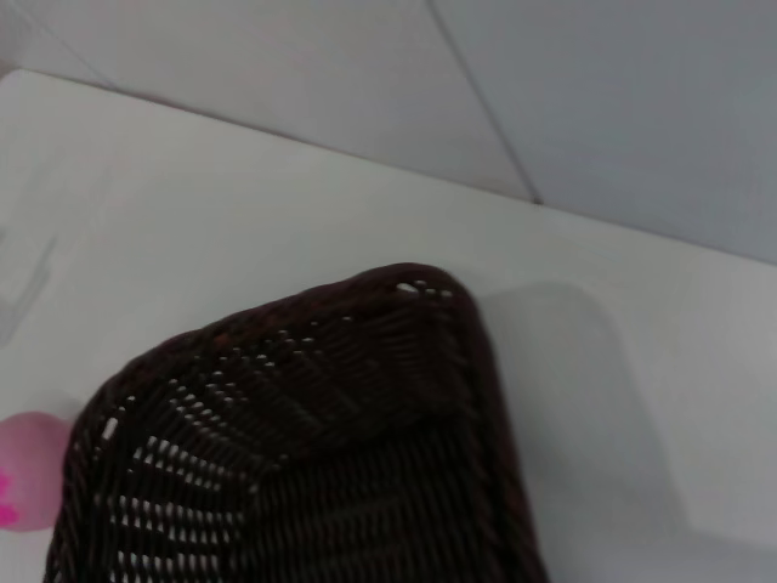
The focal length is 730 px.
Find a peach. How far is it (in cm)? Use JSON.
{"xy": [27, 467], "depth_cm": 41.4}
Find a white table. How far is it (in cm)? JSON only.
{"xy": [244, 232], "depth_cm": 49.7}
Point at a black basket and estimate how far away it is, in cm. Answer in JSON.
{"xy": [305, 451], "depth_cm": 40.1}
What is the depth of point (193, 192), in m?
0.537
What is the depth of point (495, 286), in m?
0.400
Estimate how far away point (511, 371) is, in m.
0.375
